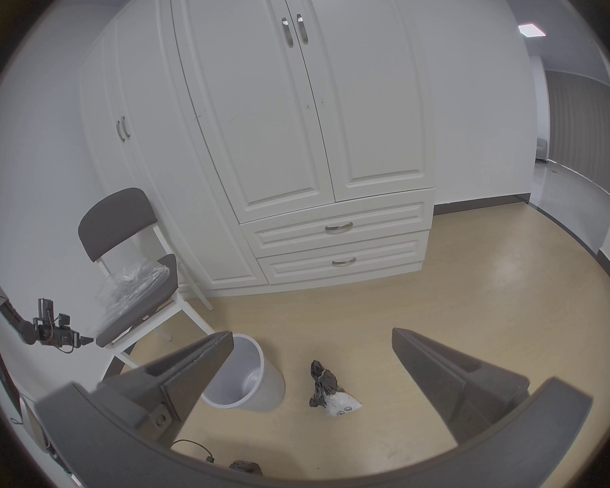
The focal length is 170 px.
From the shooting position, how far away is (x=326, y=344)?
2.077ft

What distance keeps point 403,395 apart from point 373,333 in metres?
0.259

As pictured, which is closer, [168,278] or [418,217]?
[168,278]

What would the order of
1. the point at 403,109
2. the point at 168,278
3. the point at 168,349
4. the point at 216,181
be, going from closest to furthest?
the point at 403,109
the point at 168,278
the point at 216,181
the point at 168,349

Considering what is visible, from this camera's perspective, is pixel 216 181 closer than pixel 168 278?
No

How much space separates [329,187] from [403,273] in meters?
0.579

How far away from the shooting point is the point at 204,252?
31.77 inches

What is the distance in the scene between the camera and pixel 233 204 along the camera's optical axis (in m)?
0.656

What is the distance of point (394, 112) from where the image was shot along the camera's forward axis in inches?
17.19

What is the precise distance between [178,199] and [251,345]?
656mm

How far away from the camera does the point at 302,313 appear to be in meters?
0.792

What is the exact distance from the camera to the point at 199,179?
60.0 centimetres

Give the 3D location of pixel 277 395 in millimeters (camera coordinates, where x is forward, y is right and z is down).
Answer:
(452, -92, 490)

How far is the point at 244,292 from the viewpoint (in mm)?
967

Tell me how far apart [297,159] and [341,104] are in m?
0.229

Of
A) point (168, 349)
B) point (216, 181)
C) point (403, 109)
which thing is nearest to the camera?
point (403, 109)

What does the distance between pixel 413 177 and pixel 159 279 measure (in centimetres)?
92.8

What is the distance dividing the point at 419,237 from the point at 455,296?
32.7 cm

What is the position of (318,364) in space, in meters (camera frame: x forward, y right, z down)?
(0.439, 0.037, 0.346)

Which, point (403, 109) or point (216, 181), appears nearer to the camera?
point (403, 109)

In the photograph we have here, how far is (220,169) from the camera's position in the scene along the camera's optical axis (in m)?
0.577

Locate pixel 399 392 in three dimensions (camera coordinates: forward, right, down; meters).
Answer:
(0.408, 0.304, 0.479)

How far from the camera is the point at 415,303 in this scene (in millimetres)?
663
